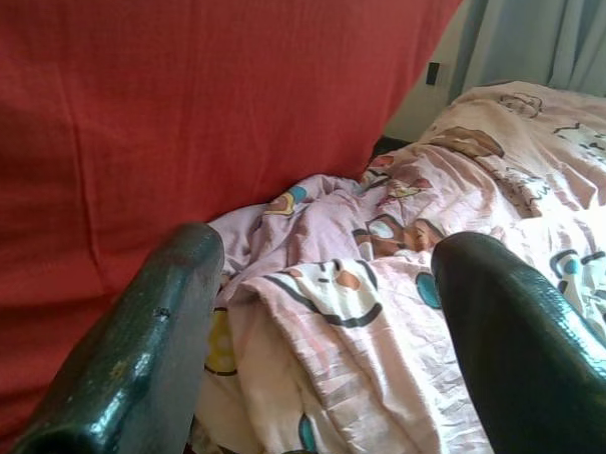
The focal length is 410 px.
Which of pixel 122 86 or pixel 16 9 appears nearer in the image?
pixel 16 9

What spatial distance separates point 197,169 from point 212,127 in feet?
0.171

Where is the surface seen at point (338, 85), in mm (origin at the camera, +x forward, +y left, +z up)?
(533, -46, 188)

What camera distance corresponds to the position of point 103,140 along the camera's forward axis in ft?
0.969

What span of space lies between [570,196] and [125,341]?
2.892 feet

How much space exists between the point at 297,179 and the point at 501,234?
1.035 ft

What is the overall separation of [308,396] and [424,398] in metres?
0.110

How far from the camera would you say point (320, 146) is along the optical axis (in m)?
0.629

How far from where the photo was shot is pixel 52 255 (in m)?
0.330

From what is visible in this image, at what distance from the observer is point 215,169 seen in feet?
1.495

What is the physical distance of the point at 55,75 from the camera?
24.6 cm

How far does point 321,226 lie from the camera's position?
572 mm

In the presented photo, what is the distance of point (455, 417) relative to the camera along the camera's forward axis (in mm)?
391

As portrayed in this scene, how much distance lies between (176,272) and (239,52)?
33.3 centimetres

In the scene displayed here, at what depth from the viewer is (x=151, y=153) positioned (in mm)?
346

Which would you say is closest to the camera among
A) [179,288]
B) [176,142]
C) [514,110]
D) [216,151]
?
[179,288]

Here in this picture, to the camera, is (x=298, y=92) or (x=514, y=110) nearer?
(x=298, y=92)

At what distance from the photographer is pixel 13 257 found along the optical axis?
29.9cm

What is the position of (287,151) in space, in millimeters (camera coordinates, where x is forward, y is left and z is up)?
(561, 21, 105)

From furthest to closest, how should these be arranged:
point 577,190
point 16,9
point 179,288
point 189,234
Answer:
1. point 577,190
2. point 16,9
3. point 189,234
4. point 179,288

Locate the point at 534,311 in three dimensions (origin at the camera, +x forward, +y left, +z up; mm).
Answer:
(65, -37, -14)

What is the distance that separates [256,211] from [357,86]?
9.09 inches

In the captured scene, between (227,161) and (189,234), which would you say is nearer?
(189,234)
